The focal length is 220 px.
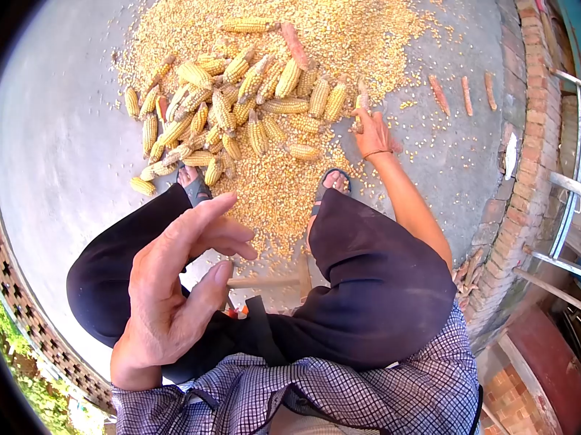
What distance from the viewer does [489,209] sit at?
0.659 m

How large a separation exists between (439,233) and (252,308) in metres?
0.351

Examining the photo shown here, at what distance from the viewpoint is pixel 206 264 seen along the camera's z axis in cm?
72.1

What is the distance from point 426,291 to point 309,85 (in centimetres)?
48.3

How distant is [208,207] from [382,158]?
389 mm

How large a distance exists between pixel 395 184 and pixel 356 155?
0.216 m

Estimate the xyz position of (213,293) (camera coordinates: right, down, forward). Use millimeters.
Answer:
(-49, 48, 130)

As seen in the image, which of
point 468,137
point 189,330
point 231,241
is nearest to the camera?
point 189,330

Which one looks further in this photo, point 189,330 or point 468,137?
point 468,137

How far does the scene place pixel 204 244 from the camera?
0.156 metres

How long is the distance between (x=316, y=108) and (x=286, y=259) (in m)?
0.464

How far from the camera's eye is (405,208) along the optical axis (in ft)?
1.194

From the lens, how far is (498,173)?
22.72 inches

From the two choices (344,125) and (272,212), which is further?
(272,212)

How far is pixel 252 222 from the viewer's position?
2.152ft

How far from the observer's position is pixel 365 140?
44.4cm

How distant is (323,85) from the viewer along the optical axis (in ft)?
1.488

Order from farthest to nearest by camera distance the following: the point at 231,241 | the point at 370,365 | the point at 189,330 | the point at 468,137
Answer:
the point at 468,137 → the point at 370,365 → the point at 231,241 → the point at 189,330

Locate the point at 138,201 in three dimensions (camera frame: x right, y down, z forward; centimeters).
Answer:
(-51.4, -5.3, 62.4)

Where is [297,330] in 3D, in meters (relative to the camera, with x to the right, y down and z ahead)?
(0.008, 0.186, 0.334)

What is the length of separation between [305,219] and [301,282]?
0.183m

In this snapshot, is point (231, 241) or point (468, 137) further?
point (468, 137)

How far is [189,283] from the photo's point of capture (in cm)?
77.6
